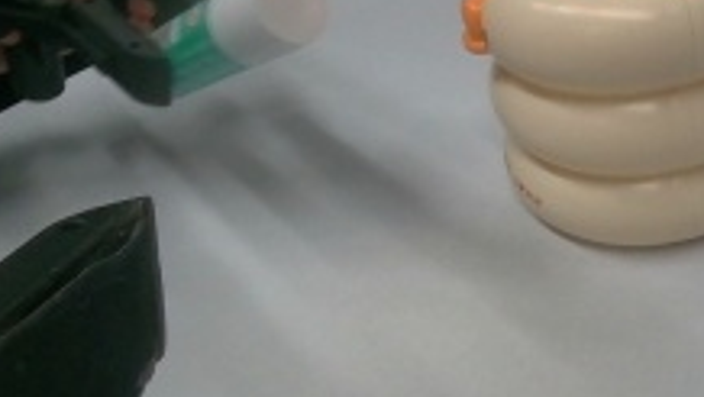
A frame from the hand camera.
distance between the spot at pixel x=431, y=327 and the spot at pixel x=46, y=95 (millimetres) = 233
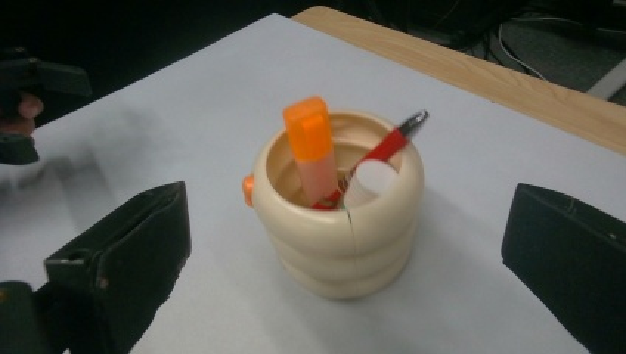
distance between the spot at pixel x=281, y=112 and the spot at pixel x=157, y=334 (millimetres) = 249
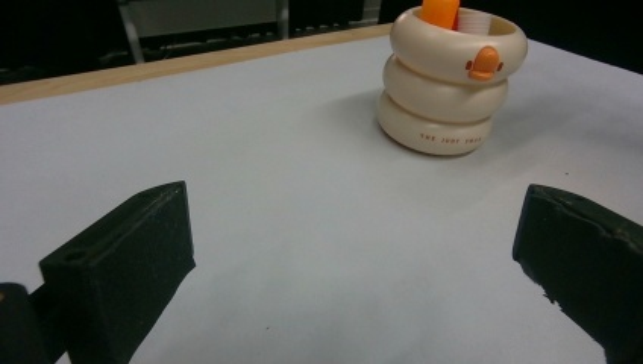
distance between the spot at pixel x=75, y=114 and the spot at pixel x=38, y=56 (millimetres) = 1681
